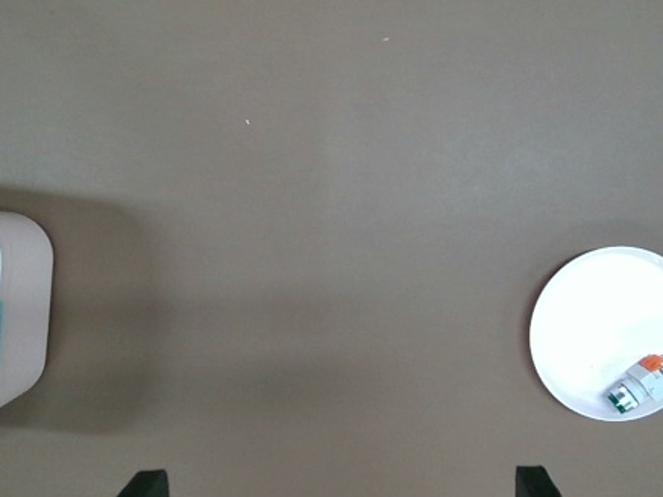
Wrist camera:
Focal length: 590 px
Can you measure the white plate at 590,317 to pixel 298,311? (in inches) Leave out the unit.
12.2
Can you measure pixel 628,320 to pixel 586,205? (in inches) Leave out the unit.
5.1
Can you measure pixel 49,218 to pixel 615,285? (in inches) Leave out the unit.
23.8
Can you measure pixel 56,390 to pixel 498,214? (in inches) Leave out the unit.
20.3
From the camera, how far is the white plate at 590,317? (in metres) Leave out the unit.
0.598
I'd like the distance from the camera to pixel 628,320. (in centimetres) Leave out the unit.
59.5
